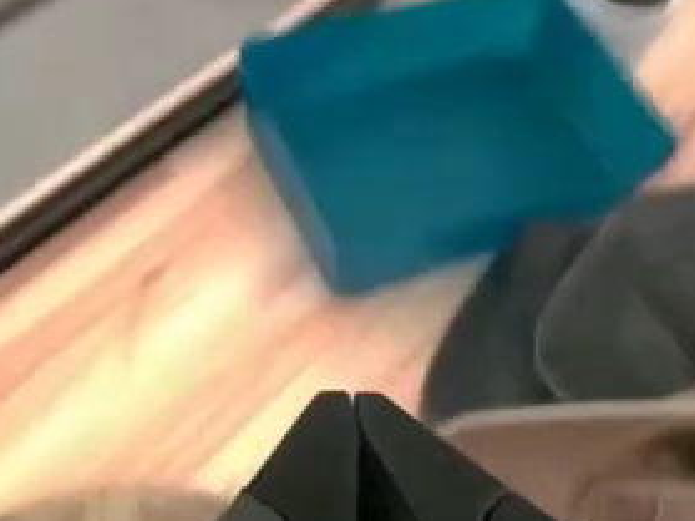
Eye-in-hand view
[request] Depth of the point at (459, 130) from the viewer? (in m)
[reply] 0.625
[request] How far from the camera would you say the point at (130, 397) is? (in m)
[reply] 0.469
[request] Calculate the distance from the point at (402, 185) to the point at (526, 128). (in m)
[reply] 0.119
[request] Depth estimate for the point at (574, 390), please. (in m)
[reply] 0.450
